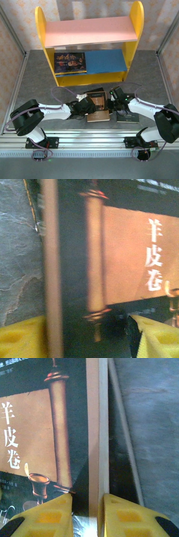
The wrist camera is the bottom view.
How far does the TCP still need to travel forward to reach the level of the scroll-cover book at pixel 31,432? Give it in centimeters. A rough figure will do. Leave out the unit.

2

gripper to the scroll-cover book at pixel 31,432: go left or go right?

left

